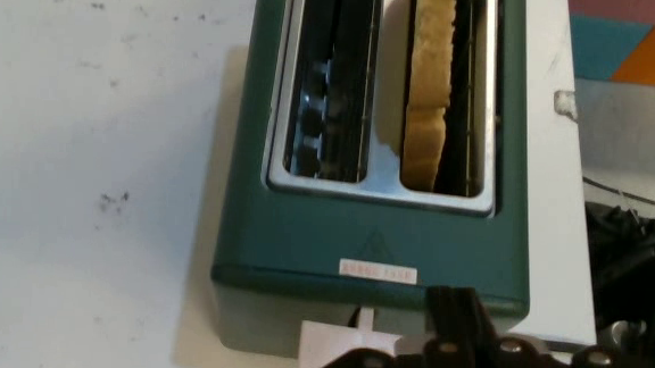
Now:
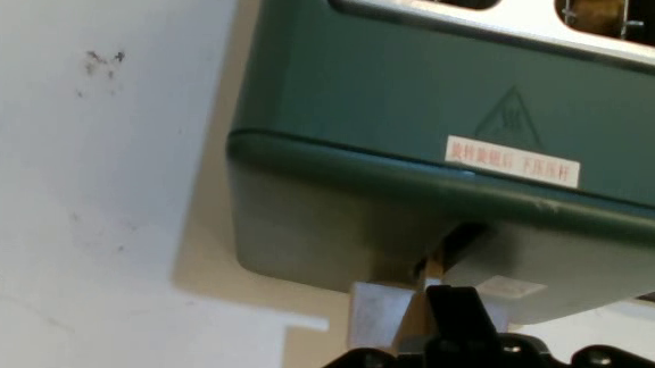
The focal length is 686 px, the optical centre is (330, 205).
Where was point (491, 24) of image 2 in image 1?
[362, 191]
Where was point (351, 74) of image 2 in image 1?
[283, 227]
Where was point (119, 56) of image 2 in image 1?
[125, 196]
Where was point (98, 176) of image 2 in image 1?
[113, 287]
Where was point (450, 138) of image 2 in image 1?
[341, 260]
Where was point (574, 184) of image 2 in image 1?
[414, 281]
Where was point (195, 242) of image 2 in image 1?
[188, 331]
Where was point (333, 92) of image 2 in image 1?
[273, 238]
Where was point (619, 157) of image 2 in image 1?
[440, 264]
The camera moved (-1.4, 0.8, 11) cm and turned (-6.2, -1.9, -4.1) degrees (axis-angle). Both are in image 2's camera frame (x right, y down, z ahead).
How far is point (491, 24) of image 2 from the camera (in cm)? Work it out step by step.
Same point in image 1: (362, 191)
Lens distortion: small
With the camera's turn undone = (362, 191) rotated by (6.2, 1.9, 4.1) degrees = (389, 119)
Shift in x = 389 - 491 = -102 px
Pixels from centre = 389 - 330 = 59 px
Depth = (focal length · move right - pixels from centre · move ahead) / shift = (686 · (-1.4) - 59 · 11) / (-102) = (-960.4 - 649) / (-102) = -1609.4 / (-102) = 15.8 cm
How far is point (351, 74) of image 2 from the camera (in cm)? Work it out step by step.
Same point in image 1: (283, 227)
Lens distortion: small
With the camera's turn undone = (283, 227) rotated by (6.2, 1.9, 4.1) degrees = (307, 150)
Shift in y = 150 - 74 = 76 px
Pixels from centre = 150 - 205 = -55 px
Depth = (focal length · move down - pixels from centre · move ahead) / shift = (686 · 0.8 - (-55) · 11) / 76 = (548.8 - (-605)) / 76 = 1153.8 / 76 = 15.2 cm
